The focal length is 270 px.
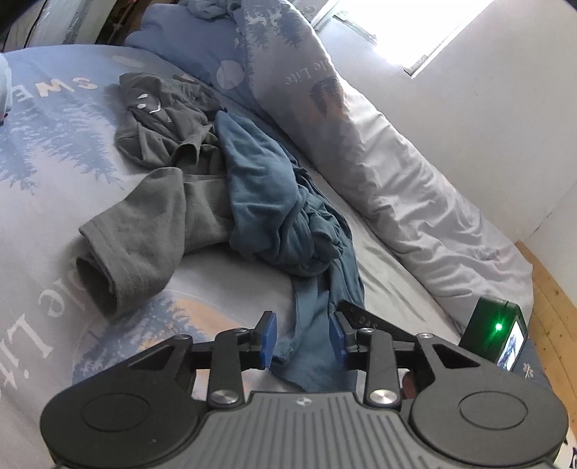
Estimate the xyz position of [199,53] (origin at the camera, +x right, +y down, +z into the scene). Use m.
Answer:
(-0.300, -0.575, 0.578)

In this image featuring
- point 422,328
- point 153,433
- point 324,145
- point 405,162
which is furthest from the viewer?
point 405,162

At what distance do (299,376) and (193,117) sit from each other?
0.351 metres

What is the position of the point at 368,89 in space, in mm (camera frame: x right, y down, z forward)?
(286, -724, 1012)

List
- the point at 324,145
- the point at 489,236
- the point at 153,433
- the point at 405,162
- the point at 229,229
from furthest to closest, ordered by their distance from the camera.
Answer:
the point at 489,236 > the point at 405,162 > the point at 324,145 > the point at 229,229 > the point at 153,433

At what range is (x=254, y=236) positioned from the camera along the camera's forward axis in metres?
0.243

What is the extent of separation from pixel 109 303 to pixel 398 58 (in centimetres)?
138.1

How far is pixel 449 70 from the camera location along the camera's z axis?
89.1 cm

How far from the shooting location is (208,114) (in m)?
0.428

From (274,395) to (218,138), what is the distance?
339 millimetres

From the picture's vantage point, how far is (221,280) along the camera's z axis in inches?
9.09

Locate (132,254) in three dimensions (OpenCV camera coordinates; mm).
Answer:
(-108, 1, 145)

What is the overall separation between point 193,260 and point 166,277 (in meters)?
0.067

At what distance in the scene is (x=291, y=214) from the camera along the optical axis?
264 mm

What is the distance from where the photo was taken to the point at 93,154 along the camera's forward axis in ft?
0.675

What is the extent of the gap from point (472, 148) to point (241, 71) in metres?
1.085

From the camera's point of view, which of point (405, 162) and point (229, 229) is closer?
point (229, 229)

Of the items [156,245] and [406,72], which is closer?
[156,245]

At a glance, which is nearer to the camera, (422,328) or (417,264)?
(422,328)

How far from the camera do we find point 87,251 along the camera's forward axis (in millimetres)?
145

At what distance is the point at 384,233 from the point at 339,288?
323 mm

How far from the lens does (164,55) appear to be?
1.841ft

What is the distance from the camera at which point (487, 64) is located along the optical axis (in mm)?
819
